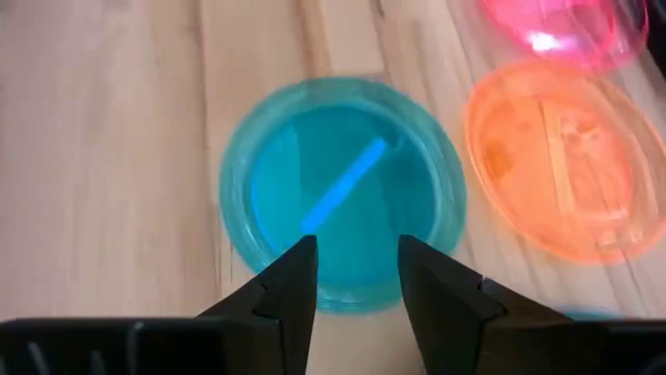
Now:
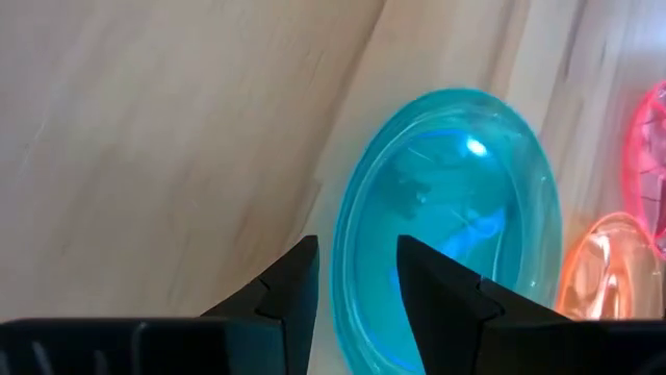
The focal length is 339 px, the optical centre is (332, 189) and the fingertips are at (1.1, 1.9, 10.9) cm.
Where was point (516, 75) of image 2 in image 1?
[333, 48]
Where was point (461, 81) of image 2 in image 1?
[286, 79]
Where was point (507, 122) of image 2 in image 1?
[342, 82]
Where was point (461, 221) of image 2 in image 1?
[344, 164]
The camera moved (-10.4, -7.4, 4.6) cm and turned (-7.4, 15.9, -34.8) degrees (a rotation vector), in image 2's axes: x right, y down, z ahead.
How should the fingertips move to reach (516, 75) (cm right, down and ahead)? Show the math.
Match in image 1: (333, 48)
Lens distortion: small
With the camera's turn undone = (333, 48) rotated by (7.4, -15.9, 34.8) degrees = (341, -5)
Disparity in x = 341 - 516 = -175 px
Pixels from centre = 341 - 332 = 9 px
Depth = (focal length * move right - pixels from centre * move ahead) / disparity = (339 * (-10.4) - 9 * 4.6) / (-175) = (-3525.6 - 41.4) / (-175) = -3567 / (-175) = 20.4 cm
Right of the camera = (x - centre x) * depth / focal length = (516 - 332) * 20.4 / 339 = 11.1 cm
Down from the camera = (y - centre y) * depth / focal length = (75 - 189) * 20.4 / 339 = -6.9 cm
Offset = (right, down, depth) - fingertips = (11.1, -6.9, 20.4) - (1.1, 1.9, 10.9) = (10.0, -8.8, 9.5) cm
If I closed now, would that point be between the fingertips? no
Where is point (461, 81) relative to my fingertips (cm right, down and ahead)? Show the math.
Match in image 1: (286, 79)
Lens distortion: small
With the camera's turn undone = (286, 79) rotated by (7.4, -15.9, 34.8) degrees = (280, -13)
Disparity in x = 280 - 461 = -181 px
Pixels from centre = 280 - 332 = -52 px
Depth = (focal length * move right - pixels from centre * move ahead) / disparity = (339 * (-10.4) - (-52) * 4.6) / (-181) = (-3525.6 - (-239.2)) / (-181) = -3286.4 / (-181) = 18.2 cm
Right of the camera = (x - centre x) * depth / focal length = (461 - 332) * 18.2 / 339 = 6.9 cm
Down from the camera = (y - centre y) * depth / focal length = (81 - 189) * 18.2 / 339 = -5.8 cm
Offset = (right, down, depth) - fingertips = (6.9, -5.8, 18.2) - (1.1, 1.9, 10.9) = (5.8, -7.7, 7.3) cm
If I closed now, would that point be between the fingertips? no
